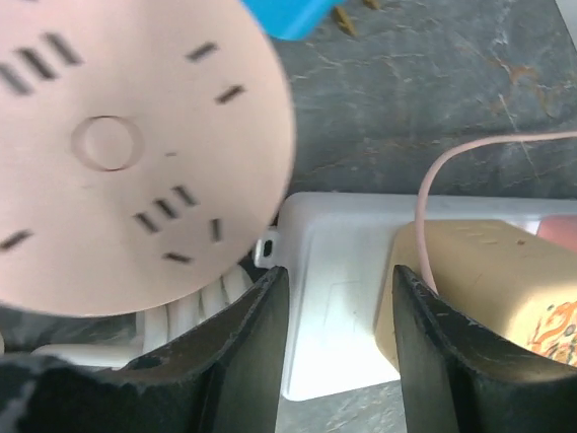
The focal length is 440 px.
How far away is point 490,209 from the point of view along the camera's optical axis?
0.601 feet

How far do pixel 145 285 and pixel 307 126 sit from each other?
7.9 centimetres

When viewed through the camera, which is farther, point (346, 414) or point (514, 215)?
point (346, 414)

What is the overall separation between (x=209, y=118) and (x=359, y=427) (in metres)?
0.19

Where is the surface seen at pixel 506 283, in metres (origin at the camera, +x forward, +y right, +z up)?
(0.117, 0.062, -0.019)

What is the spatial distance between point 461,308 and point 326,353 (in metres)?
0.06

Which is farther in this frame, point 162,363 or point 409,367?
point 409,367

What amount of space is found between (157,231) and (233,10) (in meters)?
0.06

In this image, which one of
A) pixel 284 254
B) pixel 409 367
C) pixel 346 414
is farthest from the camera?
pixel 346 414

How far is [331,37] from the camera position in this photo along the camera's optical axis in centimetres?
15.6

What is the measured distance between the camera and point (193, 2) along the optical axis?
11.3 cm

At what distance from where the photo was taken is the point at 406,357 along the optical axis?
11.4cm

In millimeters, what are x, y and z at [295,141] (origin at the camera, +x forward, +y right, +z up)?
(166, 3, 28)

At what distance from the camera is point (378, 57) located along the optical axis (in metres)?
0.17

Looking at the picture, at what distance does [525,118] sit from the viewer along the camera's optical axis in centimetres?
20.0

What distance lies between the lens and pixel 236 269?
0.16 metres

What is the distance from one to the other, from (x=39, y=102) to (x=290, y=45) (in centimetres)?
7.9

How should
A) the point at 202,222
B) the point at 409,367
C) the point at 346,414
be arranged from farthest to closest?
the point at 346,414 > the point at 202,222 > the point at 409,367

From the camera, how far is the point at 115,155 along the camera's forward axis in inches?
4.69

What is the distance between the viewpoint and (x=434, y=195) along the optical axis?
19.7 centimetres

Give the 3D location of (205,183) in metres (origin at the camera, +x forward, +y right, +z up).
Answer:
(0.129, -0.023, 0.009)

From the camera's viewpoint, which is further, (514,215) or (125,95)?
(514,215)

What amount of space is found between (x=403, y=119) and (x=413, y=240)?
56 millimetres
